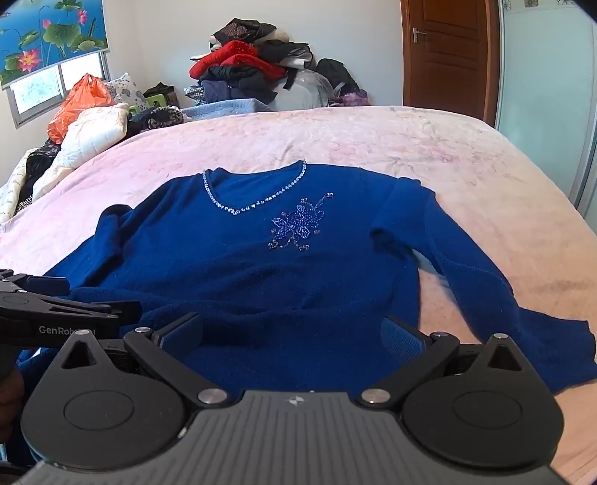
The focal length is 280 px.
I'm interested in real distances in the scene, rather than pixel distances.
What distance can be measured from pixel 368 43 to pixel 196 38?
162.0 centimetres

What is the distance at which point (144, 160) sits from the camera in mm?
587

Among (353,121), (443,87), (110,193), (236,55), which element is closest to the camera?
(110,193)

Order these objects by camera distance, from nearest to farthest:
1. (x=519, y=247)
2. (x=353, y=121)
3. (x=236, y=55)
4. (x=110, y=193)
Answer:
(x=519, y=247) → (x=110, y=193) → (x=353, y=121) → (x=236, y=55)

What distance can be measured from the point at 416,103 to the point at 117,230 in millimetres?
2562

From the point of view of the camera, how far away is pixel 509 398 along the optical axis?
0.045m

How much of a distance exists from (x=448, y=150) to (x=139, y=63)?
10.455ft

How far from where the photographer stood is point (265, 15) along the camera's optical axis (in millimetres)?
1795

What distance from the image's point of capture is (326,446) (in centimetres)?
4.2

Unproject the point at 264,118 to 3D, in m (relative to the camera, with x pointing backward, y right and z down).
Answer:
(-0.732, -0.089, -0.376)

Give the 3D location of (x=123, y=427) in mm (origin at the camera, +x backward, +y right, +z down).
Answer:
(-40, -35, 36)

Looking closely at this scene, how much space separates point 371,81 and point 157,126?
1.981 metres

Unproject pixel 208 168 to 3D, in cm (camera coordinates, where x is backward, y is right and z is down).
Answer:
(-48.5, -16.2, -15.3)

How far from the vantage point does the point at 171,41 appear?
2012 millimetres

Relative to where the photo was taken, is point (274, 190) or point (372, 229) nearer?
point (372, 229)

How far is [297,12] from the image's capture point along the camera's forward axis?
174.9 centimetres

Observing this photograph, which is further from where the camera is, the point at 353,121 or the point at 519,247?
the point at 353,121

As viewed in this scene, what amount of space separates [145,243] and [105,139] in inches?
31.17

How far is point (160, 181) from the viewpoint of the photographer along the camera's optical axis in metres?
0.466

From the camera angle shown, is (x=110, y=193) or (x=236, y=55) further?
(x=236, y=55)

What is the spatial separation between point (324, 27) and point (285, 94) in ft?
2.762

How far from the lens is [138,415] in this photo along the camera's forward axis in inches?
1.75

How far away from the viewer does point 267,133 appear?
61.3 centimetres
